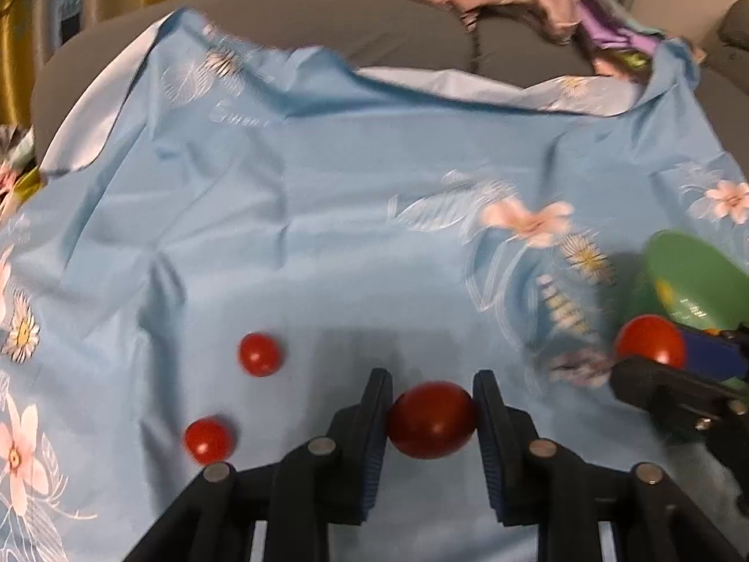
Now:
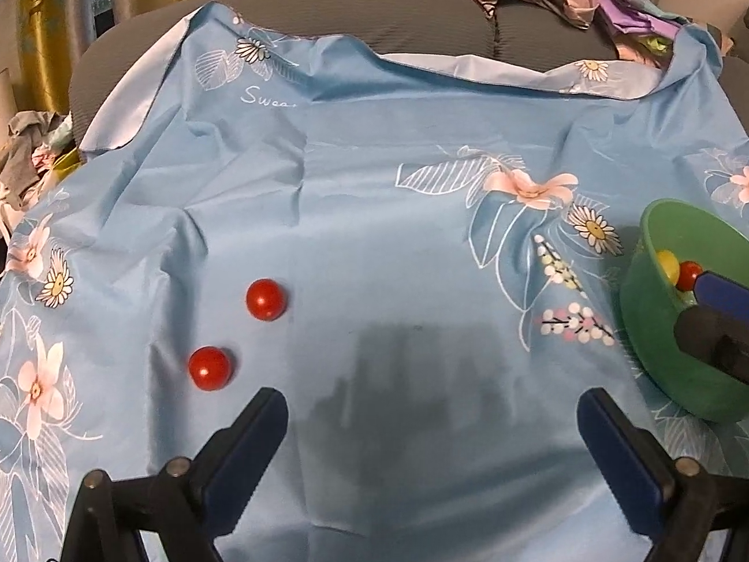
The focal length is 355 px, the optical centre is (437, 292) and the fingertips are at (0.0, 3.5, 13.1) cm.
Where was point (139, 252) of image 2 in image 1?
[111, 302]
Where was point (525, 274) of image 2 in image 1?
[530, 317]
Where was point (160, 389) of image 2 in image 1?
[158, 472]
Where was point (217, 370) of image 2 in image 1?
[218, 444]
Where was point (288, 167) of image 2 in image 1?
[269, 199]
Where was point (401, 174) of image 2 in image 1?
[394, 209]
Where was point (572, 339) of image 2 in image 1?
[583, 385]
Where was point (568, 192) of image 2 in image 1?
[566, 223]
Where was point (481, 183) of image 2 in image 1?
[477, 217]
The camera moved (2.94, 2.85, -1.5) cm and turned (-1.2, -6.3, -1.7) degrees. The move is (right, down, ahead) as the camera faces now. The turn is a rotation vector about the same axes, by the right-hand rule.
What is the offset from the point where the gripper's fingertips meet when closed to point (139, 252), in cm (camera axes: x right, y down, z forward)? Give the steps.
Same point in image 1: (111, 302)
Lens distortion: too large to triangulate
Estimated depth ≈ 20.5 cm
Right of the camera ≈ -23.6 cm
Down from the camera ≈ -3.1 cm
Offset = (right, down, depth) − fingertips = (-23.6, -3.1, 20.5) − (0.0, 3.5, 13.1) = (-23.6, -6.6, 7.4) cm
If I closed now, would that point be between the fingertips? no
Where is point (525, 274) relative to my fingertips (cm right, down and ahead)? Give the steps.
Same point in image 1: (530, 317)
Lens distortion: small
Corrected for the turn = (530, 317) rotated by (1.2, 6.3, 1.7) degrees = (572, 314)
Disparity in x = 572 − 525 = 47 px
Pixels from centre = 572 − 437 = 135 px
Depth = (focal length × move right − pixels from centre × move ahead) / disparity = (355 × 2.94 − 135 × (-1.5)) / 47 = (1043.7 − (-202.5)) / 47 = 1246.2 / 47 = 26.5 cm
Right of the camera ≈ 6.7 cm
Down from the camera ≈ -1.3 cm
Offset = (right, down, depth) − fingertips = (6.7, -1.3, 26.5) − (0.0, 3.5, 13.1) = (6.7, -4.8, 13.4) cm
If I closed now, would that point be between the fingertips? no
